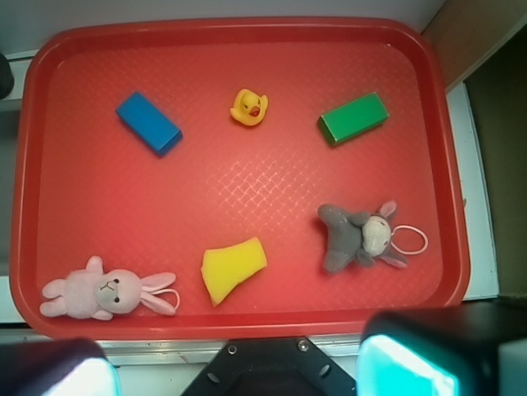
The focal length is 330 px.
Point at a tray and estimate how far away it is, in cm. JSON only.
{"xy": [73, 195], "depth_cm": 29.5}
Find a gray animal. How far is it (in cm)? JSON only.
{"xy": [357, 237], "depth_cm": 27.6}
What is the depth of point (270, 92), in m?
0.305
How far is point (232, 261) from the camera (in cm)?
27.9
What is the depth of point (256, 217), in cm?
29.4
